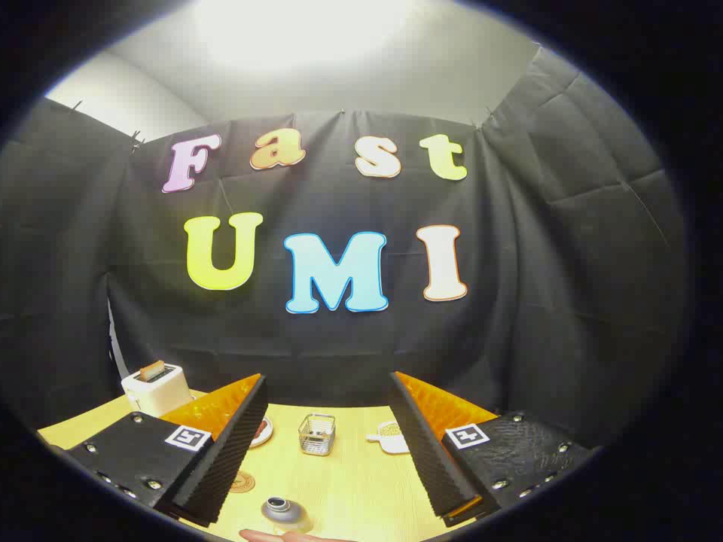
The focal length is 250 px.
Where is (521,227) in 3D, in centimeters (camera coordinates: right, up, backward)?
(64.2, 20.0, -81.9)

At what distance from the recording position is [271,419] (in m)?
0.561

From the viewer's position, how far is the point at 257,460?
35.4 cm

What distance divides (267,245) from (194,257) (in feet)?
0.995

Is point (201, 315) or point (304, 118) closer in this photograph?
point (201, 315)

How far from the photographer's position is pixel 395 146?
3.018 ft

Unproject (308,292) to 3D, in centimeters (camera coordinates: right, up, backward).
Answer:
(-17.7, -8.2, -81.1)

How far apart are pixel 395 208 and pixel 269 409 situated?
906mm

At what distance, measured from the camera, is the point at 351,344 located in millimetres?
805

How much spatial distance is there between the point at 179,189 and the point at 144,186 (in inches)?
10.95

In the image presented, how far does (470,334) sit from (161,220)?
4.469ft

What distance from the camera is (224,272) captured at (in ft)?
2.580

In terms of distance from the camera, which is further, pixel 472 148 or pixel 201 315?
pixel 472 148

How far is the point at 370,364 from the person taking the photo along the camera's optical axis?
803mm

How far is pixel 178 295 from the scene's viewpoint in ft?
2.497

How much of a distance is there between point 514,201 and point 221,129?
1368mm

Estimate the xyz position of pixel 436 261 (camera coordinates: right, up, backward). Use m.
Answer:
(0.268, 0.040, -0.854)

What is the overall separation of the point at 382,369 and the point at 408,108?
1.413 m

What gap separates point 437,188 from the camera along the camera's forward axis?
90.6 cm

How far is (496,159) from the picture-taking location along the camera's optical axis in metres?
0.905
